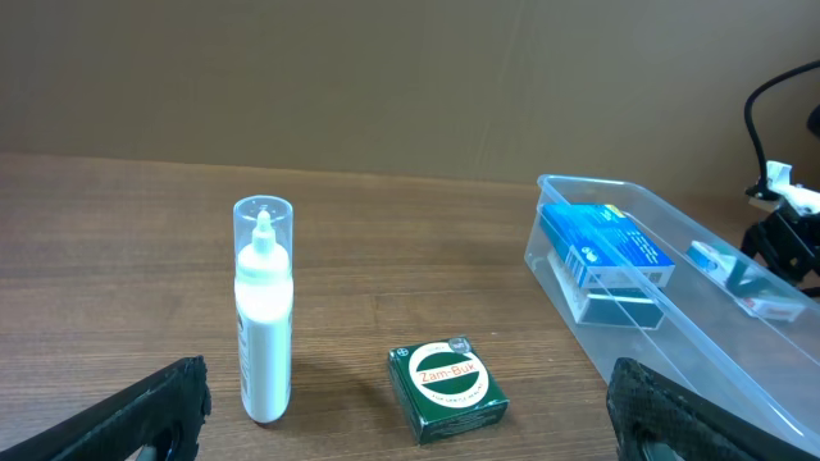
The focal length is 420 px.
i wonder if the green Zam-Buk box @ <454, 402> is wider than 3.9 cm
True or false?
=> True
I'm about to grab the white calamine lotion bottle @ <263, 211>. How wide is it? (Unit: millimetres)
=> Approximately 27 mm.
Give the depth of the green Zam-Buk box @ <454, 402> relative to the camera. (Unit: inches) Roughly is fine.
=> Roughly 11 in.
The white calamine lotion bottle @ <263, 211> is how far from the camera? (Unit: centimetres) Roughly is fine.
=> Looks like 21 cm.
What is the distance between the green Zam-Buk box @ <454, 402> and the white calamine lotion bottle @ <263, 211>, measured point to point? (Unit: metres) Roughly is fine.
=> ~0.17 m
